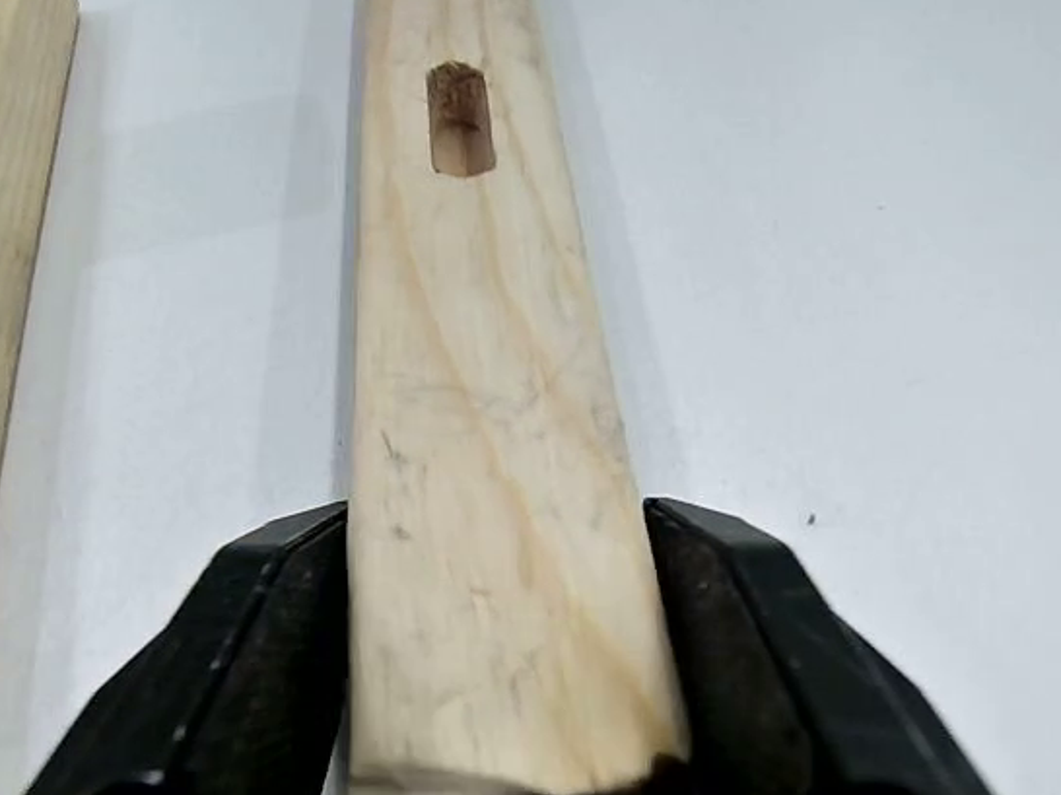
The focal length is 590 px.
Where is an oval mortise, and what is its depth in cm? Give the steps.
Location: (463, 152)
Edge pixels: (430, 122), (488, 116)
Apparent span = sqrt((488 - 430)**2 + (122 - 116)**2) = 58 px
Actual span ~ 1.1 cm
Depth = focal length * actual span / apparent span = 590 * 1.1 / 58 = 11.2 cm
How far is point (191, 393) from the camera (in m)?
0.117
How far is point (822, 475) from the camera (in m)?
0.108
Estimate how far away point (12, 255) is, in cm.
12.3
